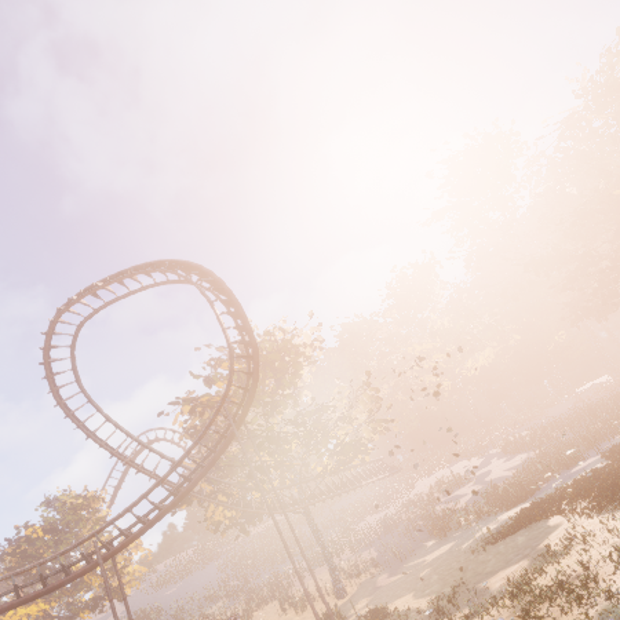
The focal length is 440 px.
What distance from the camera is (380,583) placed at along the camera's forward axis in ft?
89.1

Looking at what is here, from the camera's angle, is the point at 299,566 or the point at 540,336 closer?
the point at 299,566

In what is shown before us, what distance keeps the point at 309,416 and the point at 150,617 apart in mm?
34673

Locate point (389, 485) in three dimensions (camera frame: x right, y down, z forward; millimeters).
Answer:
(11144, 24711, 59070)

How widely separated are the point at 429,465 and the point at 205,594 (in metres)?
35.2

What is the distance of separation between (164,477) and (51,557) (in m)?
5.27

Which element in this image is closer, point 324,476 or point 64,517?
point 324,476

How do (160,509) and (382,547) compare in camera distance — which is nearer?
(160,509)

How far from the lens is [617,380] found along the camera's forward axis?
56.8 m

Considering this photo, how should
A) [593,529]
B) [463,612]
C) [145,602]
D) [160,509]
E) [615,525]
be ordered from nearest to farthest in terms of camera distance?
[615,525]
[593,529]
[463,612]
[160,509]
[145,602]

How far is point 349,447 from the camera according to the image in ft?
100

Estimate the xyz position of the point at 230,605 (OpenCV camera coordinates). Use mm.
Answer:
(-6863, 25995, 37097)

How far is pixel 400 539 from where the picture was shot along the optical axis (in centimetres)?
3412

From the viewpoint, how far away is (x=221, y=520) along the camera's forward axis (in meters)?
29.4

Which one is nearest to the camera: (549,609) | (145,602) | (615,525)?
(549,609)

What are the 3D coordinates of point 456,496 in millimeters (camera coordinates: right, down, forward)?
(13471, 17203, 38295)

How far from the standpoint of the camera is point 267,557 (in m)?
48.8

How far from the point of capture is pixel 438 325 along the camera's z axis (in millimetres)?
68785

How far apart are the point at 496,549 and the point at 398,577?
9526mm

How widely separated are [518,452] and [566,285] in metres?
20.6

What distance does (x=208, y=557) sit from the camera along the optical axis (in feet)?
214

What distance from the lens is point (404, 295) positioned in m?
61.5

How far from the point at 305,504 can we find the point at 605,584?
23.6 meters
